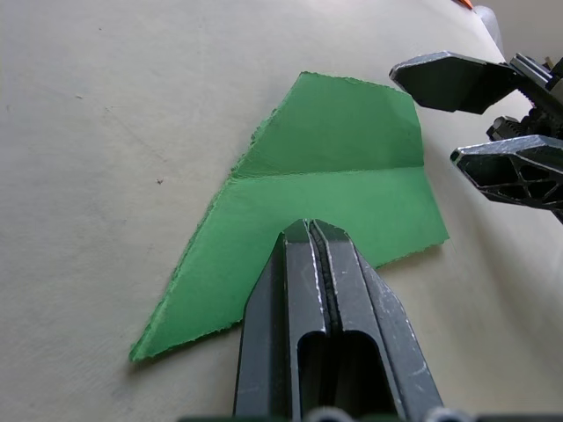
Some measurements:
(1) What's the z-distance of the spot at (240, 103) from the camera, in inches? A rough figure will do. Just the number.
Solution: 5
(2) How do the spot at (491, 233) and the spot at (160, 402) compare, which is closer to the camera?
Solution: spot at (160, 402)
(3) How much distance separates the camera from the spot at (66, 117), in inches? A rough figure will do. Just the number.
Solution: 3
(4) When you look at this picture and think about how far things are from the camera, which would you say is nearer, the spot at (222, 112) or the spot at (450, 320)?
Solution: spot at (222, 112)
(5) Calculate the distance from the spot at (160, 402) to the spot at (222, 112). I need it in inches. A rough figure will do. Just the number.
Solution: 3
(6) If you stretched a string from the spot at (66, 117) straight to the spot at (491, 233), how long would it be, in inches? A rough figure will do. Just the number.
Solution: 8
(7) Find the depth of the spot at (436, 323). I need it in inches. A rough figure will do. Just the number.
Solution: 5
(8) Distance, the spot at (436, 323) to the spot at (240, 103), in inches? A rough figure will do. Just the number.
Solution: 4
